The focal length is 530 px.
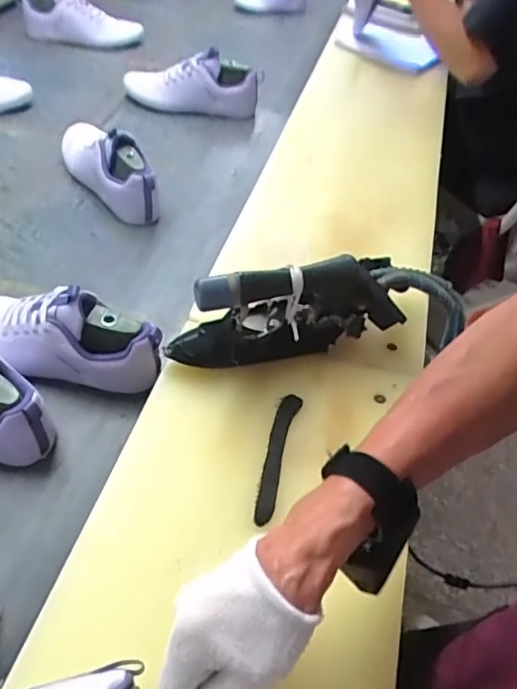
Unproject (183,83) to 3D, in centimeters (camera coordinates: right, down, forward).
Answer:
(-15.0, -52.0, 105.7)

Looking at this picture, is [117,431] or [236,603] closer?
[236,603]

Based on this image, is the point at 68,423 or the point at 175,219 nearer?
the point at 68,423

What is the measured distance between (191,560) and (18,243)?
54.4 cm

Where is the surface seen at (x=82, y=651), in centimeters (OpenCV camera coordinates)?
(-12.6, 22.0, 38.1)

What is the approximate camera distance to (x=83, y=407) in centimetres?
59.4

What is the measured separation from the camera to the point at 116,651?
0.383 meters

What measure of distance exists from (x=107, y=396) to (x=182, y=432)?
141mm

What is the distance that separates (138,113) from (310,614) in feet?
3.261

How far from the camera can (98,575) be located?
1.384 feet

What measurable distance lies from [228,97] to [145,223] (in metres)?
0.422

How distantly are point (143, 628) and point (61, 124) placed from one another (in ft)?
2.937

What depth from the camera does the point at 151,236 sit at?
0.790m

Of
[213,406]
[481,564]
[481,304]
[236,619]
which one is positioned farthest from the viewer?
[481,304]

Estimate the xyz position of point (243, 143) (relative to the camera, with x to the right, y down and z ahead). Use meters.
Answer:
(-0.029, -0.380, 1.002)

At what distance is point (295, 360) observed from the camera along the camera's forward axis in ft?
1.871

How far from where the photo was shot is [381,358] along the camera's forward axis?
0.589 metres

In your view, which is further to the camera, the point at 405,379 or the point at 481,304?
the point at 481,304

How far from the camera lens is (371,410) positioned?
21.57 inches

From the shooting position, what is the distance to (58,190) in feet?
2.772

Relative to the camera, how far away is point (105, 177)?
31.04 inches

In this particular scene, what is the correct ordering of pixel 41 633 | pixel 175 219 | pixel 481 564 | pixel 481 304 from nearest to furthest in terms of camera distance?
pixel 41 633 → pixel 175 219 → pixel 481 564 → pixel 481 304

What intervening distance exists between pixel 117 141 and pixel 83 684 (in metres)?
0.673
